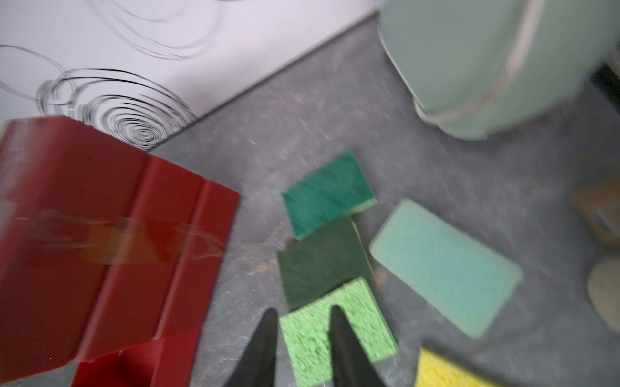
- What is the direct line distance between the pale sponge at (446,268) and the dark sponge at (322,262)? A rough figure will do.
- 13 cm
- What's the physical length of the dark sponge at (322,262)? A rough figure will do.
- 11 cm
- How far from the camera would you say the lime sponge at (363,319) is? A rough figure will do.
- 23 cm
